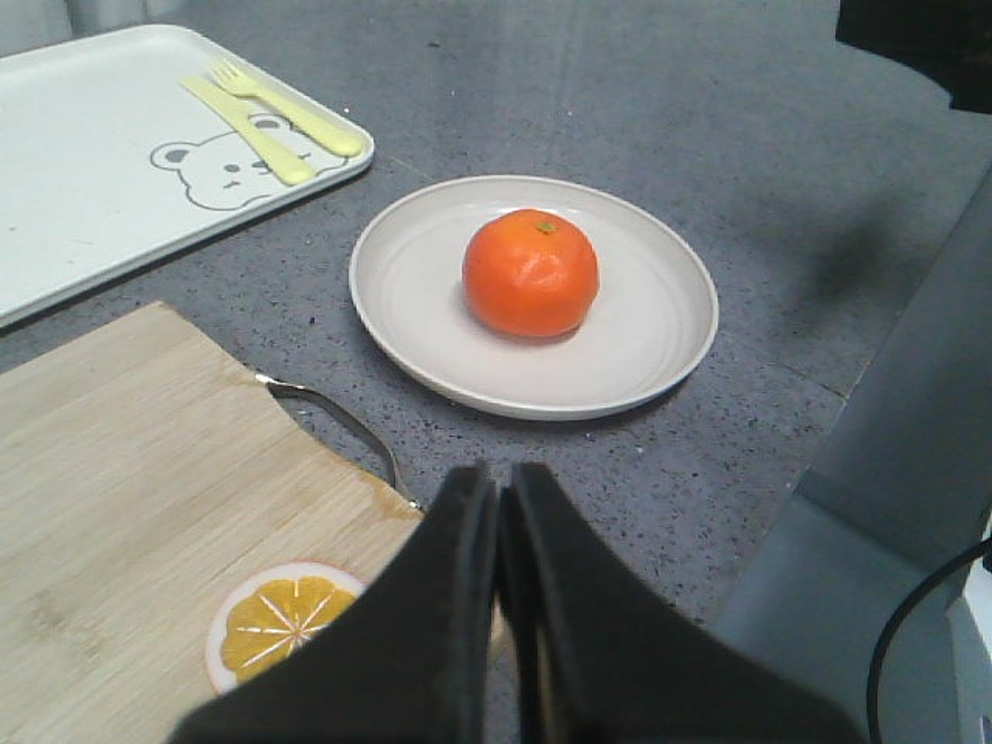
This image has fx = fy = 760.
<question>How wide is the orange @ (x=529, y=267), for grasping purposes?</question>
<answer>It measures about 7.1 cm.</answer>
